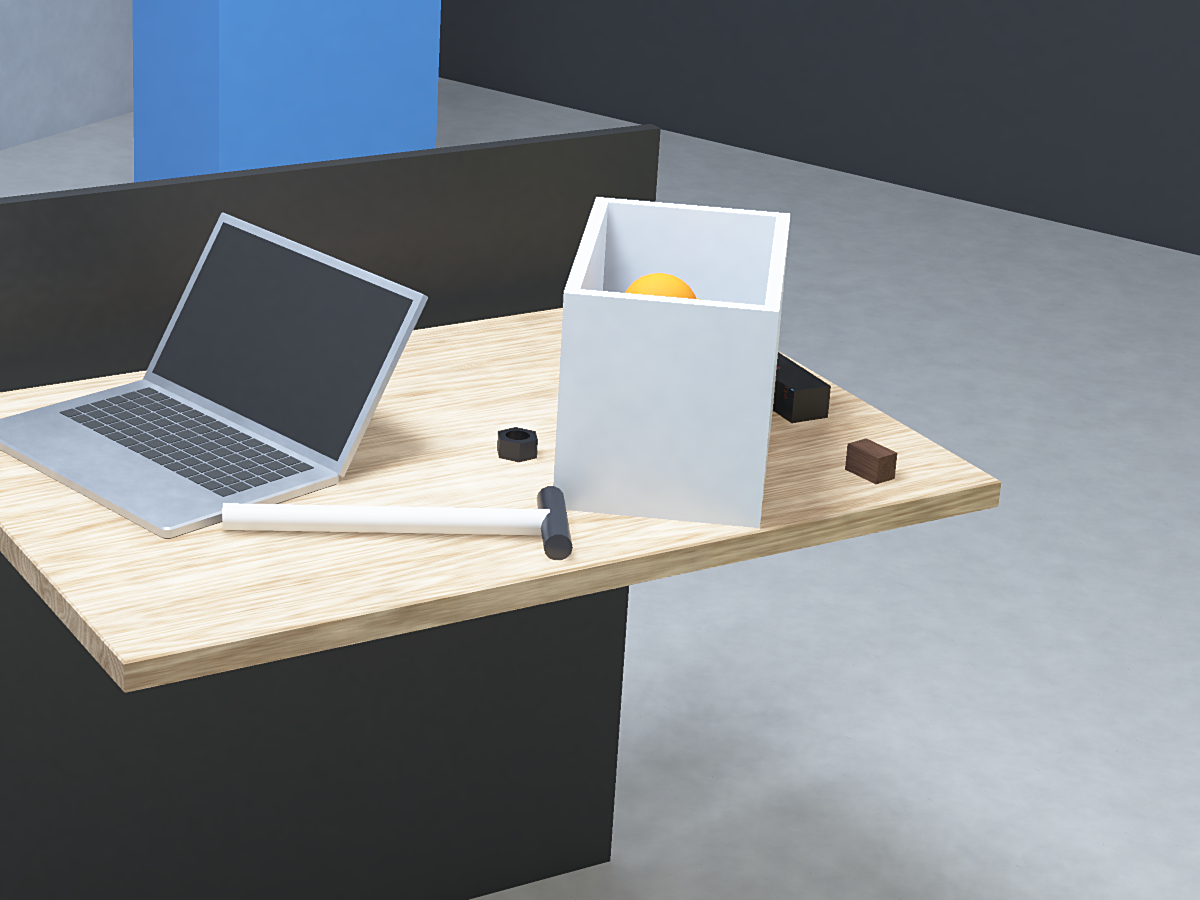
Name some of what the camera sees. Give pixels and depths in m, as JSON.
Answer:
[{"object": "block", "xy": [871, 461], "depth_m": 2.677}, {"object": "nut", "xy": [517, 444], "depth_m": 2.672}]

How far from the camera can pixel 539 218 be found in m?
3.129

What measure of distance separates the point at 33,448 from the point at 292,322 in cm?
28.5

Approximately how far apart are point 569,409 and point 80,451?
1.584 ft

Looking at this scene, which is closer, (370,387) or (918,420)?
(370,387)

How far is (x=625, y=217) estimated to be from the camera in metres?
2.761

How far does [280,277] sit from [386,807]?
86.9 cm

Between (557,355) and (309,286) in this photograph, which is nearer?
(309,286)

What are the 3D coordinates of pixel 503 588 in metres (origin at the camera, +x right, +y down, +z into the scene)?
(-0.087, 0.125, 2.424)

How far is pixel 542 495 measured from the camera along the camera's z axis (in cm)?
255.1

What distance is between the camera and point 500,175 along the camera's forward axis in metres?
3.079

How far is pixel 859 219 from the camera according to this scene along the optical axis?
619.5 cm

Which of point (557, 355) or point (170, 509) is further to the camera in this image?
point (557, 355)

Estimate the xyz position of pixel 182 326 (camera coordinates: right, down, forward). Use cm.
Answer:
(-43.2, -12.8, 278.3)

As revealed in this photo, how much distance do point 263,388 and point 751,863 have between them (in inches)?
47.47

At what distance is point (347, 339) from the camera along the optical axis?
2.644m

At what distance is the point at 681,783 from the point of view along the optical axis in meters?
3.763

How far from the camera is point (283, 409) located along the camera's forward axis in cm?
266.5
